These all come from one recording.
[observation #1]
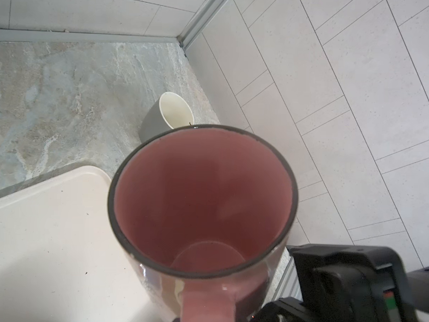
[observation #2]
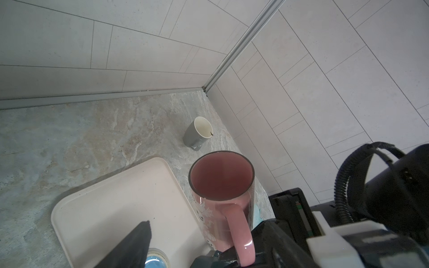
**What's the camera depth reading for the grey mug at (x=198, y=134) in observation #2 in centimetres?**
49.1

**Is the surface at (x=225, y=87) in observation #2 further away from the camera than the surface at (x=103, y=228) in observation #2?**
yes

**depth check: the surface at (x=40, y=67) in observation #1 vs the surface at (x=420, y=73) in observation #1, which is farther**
surface at (x=420, y=73) in observation #1

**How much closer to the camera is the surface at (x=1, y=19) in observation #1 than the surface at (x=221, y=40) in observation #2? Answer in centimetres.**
19.9

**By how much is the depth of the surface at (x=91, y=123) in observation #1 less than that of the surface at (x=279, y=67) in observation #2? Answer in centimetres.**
20.0

